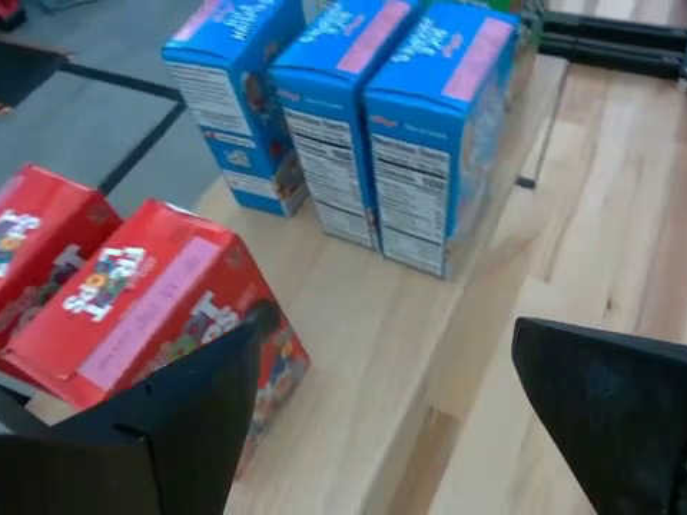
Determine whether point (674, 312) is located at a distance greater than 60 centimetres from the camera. no
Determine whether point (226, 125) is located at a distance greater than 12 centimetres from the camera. yes
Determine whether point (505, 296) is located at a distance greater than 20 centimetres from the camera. yes
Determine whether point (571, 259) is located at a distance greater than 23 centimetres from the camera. yes
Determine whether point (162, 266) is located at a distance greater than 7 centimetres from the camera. yes
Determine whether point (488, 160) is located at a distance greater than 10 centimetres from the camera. yes
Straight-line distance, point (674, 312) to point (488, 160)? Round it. That's roughly 27 centimetres.
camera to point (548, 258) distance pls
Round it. Looks like 44 centimetres.
